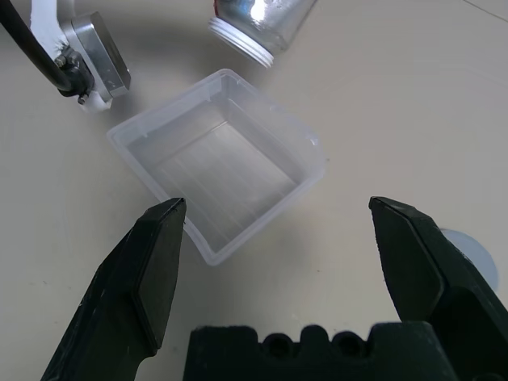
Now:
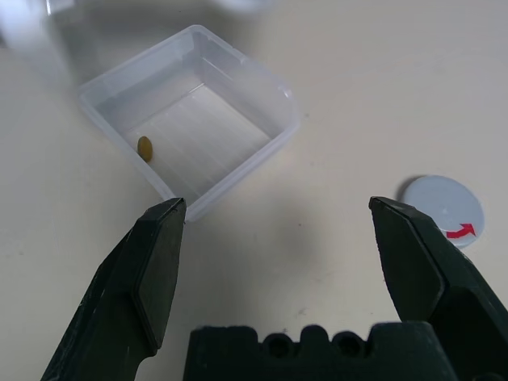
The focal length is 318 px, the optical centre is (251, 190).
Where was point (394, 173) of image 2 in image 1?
hidden
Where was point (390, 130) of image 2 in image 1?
[410, 179]
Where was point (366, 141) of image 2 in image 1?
[387, 190]
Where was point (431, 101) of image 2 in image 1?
[449, 152]
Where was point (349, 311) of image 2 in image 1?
hidden
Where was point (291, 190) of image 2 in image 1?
[315, 237]
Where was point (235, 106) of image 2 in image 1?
[259, 147]
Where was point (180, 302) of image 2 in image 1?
hidden
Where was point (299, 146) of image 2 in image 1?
[322, 192]
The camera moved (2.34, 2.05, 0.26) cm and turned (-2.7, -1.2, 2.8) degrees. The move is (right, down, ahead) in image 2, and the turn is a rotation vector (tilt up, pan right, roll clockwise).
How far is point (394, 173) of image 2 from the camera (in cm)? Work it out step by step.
Match in image 1: hidden, so can't triangulate
Depth by eye: about 22.7 cm
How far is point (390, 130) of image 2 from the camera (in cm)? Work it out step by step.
Match in image 1: (410, 179)
Lens distortion: small
Corrected for the turn = (410, 179) rotated by (2.7, 1.2, -2.8) degrees = (418, 156)
Shift in x = 418 - 390 = 28 px
Pixels from centre = 418 - 251 = 167 px
Depth = (focal length * move right - pixels from centre * move ahead) / shift = (318 * 2.34 - 167 * 0.26) / 28 = (744.12 - 43.42) / 28 = 700.7 / 28 = 25.0 cm
